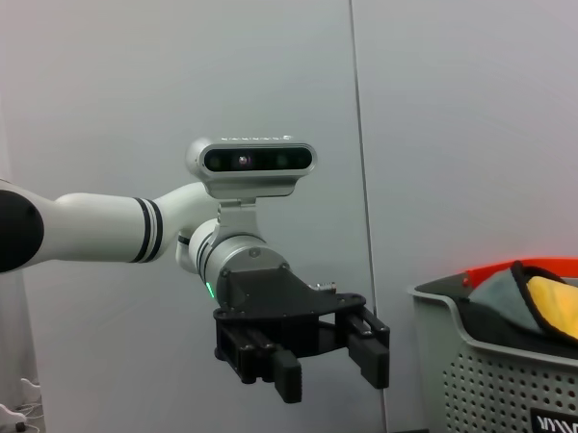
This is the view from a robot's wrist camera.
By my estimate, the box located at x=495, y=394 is 496 millimeters from the camera.
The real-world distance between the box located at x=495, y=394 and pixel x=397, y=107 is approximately 337 millimeters.
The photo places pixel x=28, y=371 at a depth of 3139 millimeters.
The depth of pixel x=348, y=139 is 678 millimeters.
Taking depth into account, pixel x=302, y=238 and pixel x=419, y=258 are 142 millimeters apart.
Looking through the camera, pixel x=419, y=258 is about 696 millimeters away.
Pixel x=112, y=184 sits 663 millimeters from the camera.
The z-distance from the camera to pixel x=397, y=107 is 680 millimeters.
